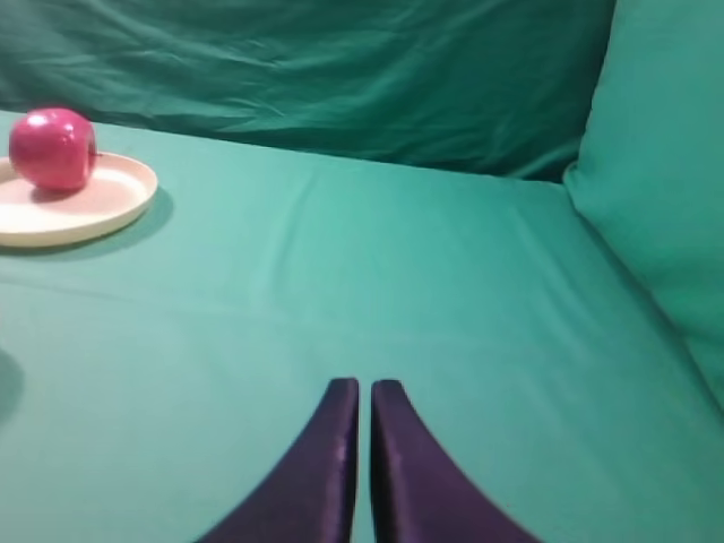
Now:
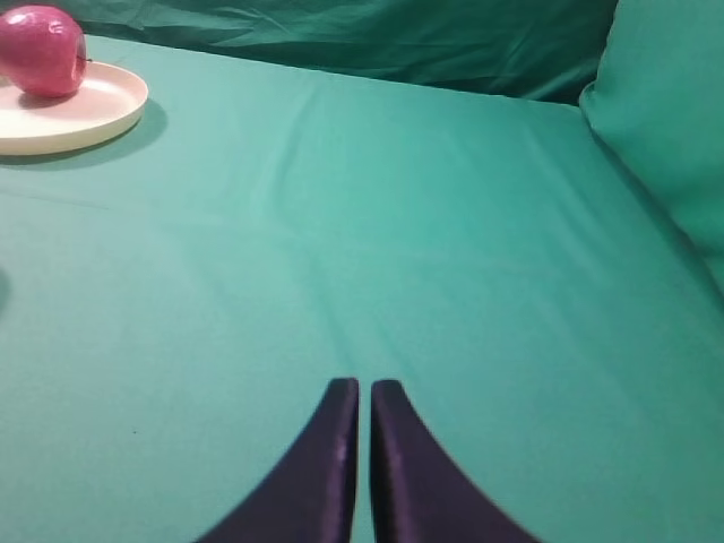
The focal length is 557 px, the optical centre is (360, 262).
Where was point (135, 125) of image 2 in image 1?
[143, 213]
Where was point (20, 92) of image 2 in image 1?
[33, 187]
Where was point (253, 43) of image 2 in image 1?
[256, 129]
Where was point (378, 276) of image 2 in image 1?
[372, 362]
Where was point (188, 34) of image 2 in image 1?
[194, 122]
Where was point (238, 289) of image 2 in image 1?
[238, 378]
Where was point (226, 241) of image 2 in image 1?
[228, 329]
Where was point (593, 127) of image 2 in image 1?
[576, 205]
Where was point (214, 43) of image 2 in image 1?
[218, 129]
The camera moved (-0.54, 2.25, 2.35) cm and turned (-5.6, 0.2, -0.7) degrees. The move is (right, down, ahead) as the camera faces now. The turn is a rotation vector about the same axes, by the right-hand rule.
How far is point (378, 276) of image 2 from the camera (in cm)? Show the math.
In image 1: (372, 362)
Lens distortion: small
Without the rotation = (372, 362) rotated by (5.6, -0.2, 0.7) degrees = (369, 307)
Disparity in y = 307 − 276 = 31 px
Pixels from centre = 307 − 262 = 45 px
Depth = (focal length × move down − pixels from centre × move ahead) ÷ disparity = (557 × 2.25 − 45 × 2.35) ÷ 31 = (1253.25 − 105.75) ÷ 31 = 1147.5 ÷ 31 = 37.0 cm
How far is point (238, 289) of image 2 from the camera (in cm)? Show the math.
In image 1: (238, 378)
Lens distortion: small
Without the rotation = (238, 378) rotated by (5.6, -0.2, 0.7) degrees = (237, 321)
Disparity in y = 321 − 289 = 32 px
Pixels from centre = 321 − 262 = 59 px
Depth = (focal length × move down − pixels from centre × move ahead) ÷ disparity = (557 × 2.25 − 59 × 2.35) ÷ 32 = (1253.25 − 138.65) ÷ 32 = 1114.6 ÷ 32 = 34.8 cm
